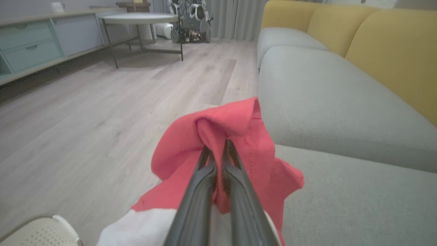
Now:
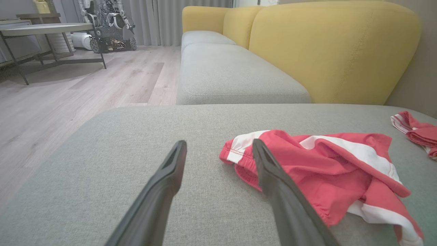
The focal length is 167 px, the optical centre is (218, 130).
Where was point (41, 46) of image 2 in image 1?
[131, 33]
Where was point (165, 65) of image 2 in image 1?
[237, 62]
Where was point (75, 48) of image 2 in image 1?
[157, 35]
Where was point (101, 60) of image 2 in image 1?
[180, 52]
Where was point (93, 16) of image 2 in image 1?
[176, 6]
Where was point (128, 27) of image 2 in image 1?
[207, 19]
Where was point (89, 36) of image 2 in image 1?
[171, 26]
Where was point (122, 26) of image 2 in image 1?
[201, 17]
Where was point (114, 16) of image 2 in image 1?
[196, 7]
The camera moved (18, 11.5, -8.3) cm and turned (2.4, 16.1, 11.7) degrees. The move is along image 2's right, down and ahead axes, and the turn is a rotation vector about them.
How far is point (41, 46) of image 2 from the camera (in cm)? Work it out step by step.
Same point in image 1: (131, 33)
Lens distortion: too large to triangulate
Depth ~ 190.3 cm
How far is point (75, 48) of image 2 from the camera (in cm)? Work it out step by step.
Same point in image 1: (157, 35)
Lens distortion: too large to triangulate
Depth ~ 272.0 cm
